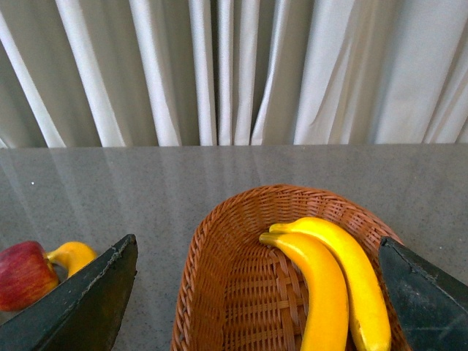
- If we only count the gripper's forward direction, how far is the wicker basket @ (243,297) from the fingertips?
1) 7.1cm
2) 14.1cm
3) 1.8cm
4) 3.6cm
- 2
- Which horizontal and vertical shift centers the end effector on the apple?
1) 23.0cm left / 17.6cm up
2) 23.0cm right / 17.6cm down
3) 23.0cm right / 17.6cm up
4) 23.0cm left / 17.6cm down
- 4
- Question for the scene: gripper goes 23cm ahead in its facing direction — is the apple still beyond it?
1) No
2) Yes
- 1
- As seen by the hand camera, should the hand move up or down to line up on the wicker basket?
1) down
2) up
- 1
